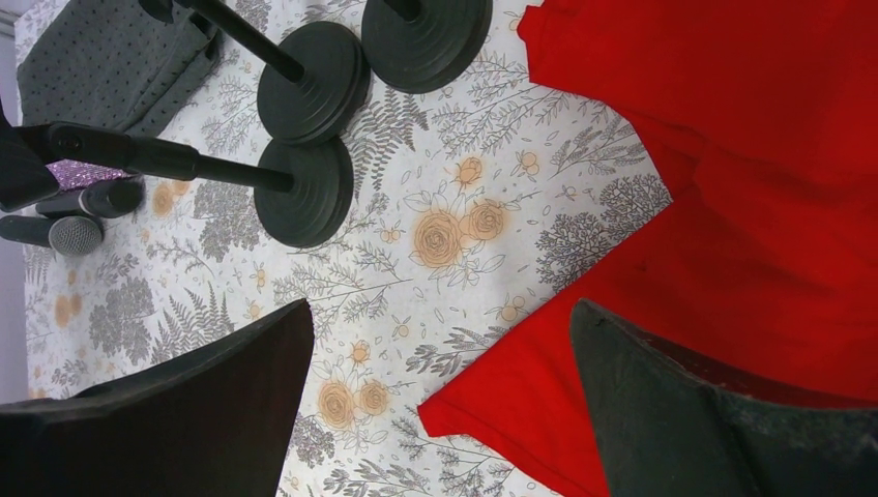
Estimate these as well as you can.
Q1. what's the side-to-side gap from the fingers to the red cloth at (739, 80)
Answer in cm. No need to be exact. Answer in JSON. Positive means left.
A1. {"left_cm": -13}

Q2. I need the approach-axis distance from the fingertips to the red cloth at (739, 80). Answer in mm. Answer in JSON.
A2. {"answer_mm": 96}

